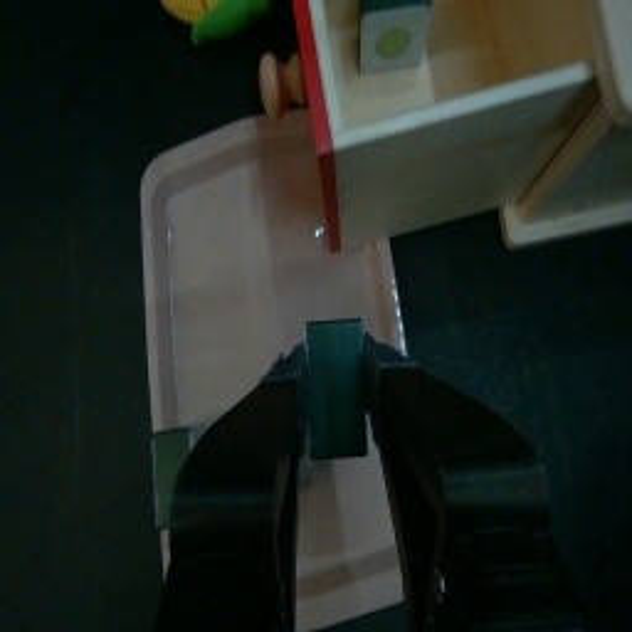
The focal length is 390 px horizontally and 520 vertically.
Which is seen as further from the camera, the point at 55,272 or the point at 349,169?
the point at 55,272

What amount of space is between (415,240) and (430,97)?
2.69 inches

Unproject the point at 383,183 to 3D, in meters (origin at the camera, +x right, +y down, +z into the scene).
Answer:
(0.029, -0.043, 0.172)

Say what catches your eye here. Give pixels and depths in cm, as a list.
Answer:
- tray [220,272]: 24.8 cm
- open drawer [455,112]: 13.7 cm
- small block [391,35]: 22.3 cm

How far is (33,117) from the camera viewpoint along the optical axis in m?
0.286

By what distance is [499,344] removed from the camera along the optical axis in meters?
0.226

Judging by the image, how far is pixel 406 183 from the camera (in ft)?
0.580

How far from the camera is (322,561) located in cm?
21.8

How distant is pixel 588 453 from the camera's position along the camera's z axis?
0.212 meters

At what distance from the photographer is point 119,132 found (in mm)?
276

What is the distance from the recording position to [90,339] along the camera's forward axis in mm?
254

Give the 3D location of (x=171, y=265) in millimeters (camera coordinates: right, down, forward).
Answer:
(-96, -24, 253)

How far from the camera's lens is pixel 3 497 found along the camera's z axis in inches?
9.59

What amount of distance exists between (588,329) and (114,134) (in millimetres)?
324

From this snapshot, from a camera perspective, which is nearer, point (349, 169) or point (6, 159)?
point (349, 169)

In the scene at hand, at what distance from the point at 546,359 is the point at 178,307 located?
224 millimetres

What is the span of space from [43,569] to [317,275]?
0.705ft

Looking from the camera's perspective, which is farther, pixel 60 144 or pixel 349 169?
pixel 60 144
